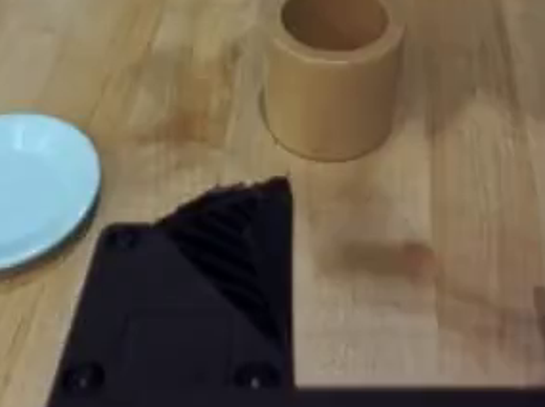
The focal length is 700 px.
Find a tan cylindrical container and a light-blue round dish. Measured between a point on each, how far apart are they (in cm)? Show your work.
Tan cylindrical container: at (335, 67), depth ≈ 26.5 cm
Light-blue round dish: at (0, 192), depth ≈ 28.5 cm
Gap across the image ≈ 14.4 cm
Depth gap = 28.5 − 26.5 = 2.0 cm
Straight-line distance = √(gap across the image² + depth gap²) = √(14.4² + 2.0²) = 14.5 cm
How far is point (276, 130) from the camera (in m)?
0.307
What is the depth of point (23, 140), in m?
0.299
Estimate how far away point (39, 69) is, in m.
0.340
